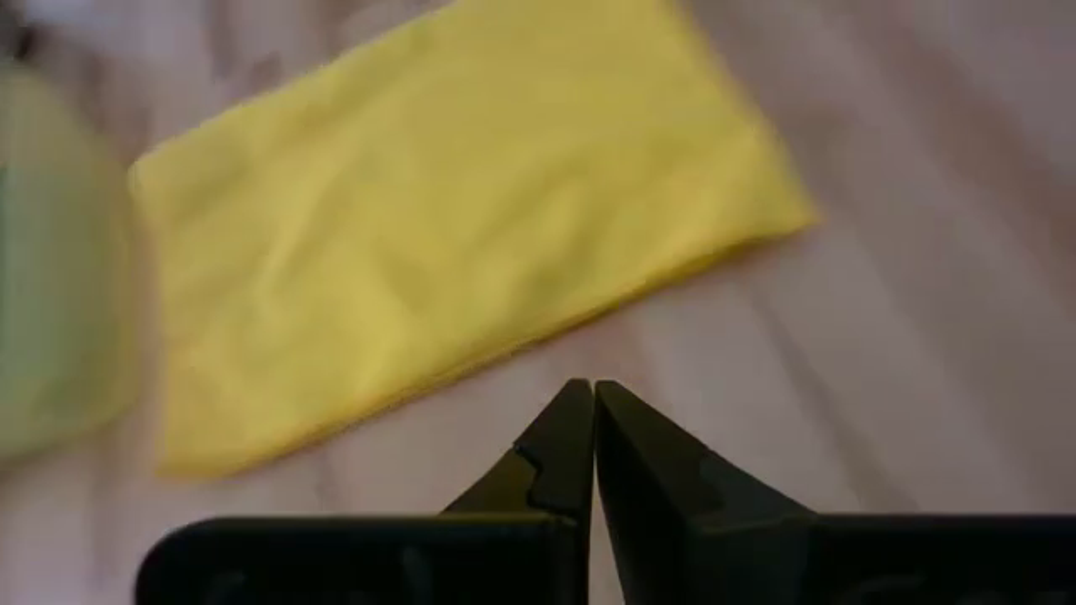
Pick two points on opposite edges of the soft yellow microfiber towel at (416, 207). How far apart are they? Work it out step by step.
Actual span ≈ 28.8 cm
Endpoints: (165, 317), (723, 74)
Span in pixels = √((723 − 165)² + (317 − 74)²) = 609 px
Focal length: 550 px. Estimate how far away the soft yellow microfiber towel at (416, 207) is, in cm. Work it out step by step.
Depth = focal length × actual span / span in pixels = 550 × 28.8 / 609 = 26.0 cm
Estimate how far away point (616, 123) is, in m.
0.242
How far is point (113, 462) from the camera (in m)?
0.246
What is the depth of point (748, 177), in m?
0.219
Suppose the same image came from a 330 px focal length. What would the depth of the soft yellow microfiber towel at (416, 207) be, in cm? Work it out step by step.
Depth = focal length × actual span / span in pixels = 330 × 28.8 / 609 = 15.6 cm
